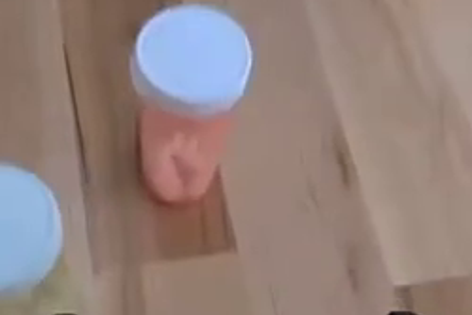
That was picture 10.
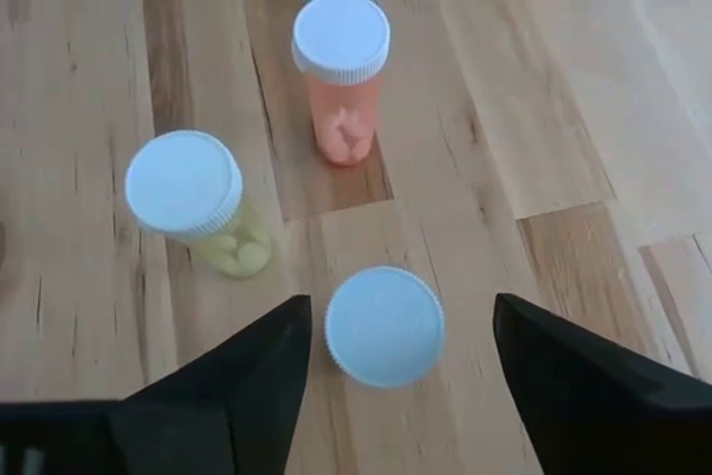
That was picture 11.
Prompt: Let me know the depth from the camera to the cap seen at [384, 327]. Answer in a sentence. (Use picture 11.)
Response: From the look of it, the cap seen at [384, 327] is 0.092 m from the camera.

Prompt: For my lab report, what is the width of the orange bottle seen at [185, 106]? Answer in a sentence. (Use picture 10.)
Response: The orange bottle seen at [185, 106] is roughly 0.023 m across.

